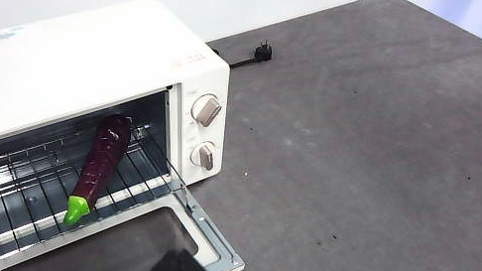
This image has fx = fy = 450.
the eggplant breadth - 3 centimeters
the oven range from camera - 53 centimeters
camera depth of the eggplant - 53 centimeters
